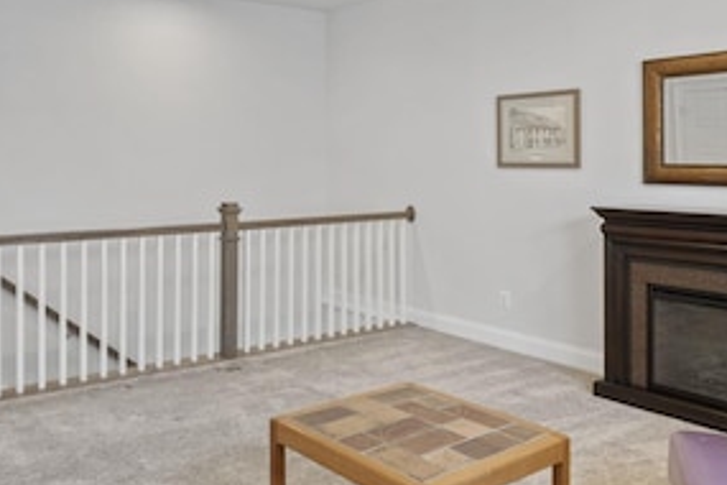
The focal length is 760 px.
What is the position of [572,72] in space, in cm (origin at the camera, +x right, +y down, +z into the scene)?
(130, -110, 497)

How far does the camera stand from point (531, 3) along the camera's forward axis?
5134 mm

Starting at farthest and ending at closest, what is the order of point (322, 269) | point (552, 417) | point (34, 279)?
point (322, 269)
point (34, 279)
point (552, 417)

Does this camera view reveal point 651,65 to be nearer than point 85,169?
Yes

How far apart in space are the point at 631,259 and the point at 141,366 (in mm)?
2919

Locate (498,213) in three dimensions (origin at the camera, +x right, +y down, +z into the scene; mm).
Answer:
(906, -225, 5460)

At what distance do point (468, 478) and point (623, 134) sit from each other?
3060 mm

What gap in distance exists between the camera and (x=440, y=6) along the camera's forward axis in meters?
5.72

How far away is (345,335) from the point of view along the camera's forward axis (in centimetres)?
564

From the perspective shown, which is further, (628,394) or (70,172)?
(70,172)

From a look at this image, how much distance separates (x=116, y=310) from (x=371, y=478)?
3923mm

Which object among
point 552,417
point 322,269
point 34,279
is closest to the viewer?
point 552,417

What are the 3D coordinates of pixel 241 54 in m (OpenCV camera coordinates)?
(-1.04, -1.59, 6.19)

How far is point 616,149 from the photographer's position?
189 inches

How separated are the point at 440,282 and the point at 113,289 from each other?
2.46 metres

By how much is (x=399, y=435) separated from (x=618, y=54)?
3.12 meters

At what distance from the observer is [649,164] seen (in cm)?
464

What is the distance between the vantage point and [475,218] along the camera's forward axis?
18.4ft

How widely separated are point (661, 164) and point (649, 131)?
8.1 inches

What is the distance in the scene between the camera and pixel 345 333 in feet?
18.6

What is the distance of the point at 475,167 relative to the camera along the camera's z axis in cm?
557

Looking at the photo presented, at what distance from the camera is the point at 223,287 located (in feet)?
16.2

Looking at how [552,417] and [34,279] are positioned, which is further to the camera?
[34,279]
